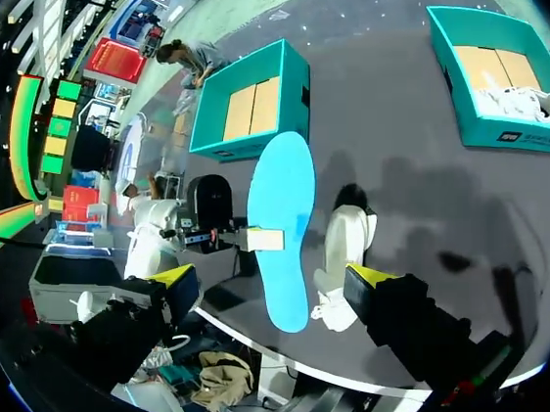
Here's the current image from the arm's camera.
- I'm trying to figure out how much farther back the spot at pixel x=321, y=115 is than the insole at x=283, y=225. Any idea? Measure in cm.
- 28 centimeters.
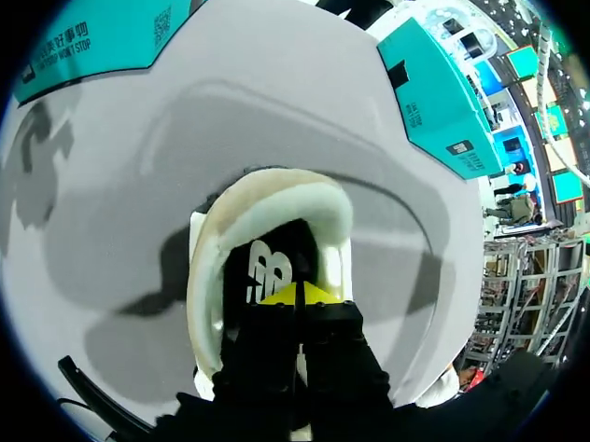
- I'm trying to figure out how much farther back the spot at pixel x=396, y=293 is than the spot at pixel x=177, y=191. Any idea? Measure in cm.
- 10 centimeters.
